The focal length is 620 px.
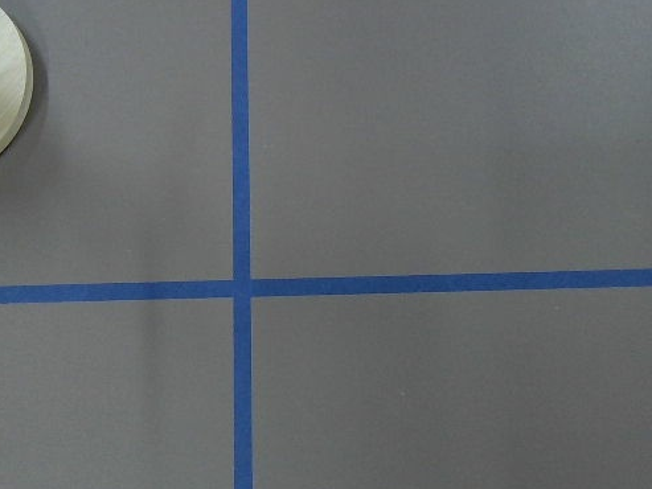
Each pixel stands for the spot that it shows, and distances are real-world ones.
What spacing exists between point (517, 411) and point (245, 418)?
15.2 cm

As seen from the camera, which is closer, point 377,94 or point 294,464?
point 294,464

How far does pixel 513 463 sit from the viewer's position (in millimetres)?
343

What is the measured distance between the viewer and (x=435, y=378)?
348 mm

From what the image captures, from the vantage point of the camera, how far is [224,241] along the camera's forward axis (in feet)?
1.17

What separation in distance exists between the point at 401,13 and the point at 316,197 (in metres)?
0.13

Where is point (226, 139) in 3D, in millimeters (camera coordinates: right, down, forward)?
(-59, -63, 364)

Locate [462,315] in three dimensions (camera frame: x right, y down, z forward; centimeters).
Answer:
(7.8, 4.0, 35.3)

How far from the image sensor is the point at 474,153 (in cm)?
36.5

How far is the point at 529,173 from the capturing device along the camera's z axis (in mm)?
364

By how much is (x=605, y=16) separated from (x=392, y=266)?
0.668ft

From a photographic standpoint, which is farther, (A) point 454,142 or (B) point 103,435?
(A) point 454,142

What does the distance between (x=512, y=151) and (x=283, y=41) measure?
0.500ft

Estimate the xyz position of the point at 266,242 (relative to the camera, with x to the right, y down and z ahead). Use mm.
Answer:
(-35, -1, 356)

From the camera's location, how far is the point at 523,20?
1.234 ft

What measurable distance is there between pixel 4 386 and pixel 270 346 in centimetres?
15.1

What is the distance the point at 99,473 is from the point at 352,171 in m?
0.22

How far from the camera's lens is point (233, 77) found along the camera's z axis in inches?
14.52

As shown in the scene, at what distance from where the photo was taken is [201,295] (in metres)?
0.35

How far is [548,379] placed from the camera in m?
0.35

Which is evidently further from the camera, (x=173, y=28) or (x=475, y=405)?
(x=173, y=28)
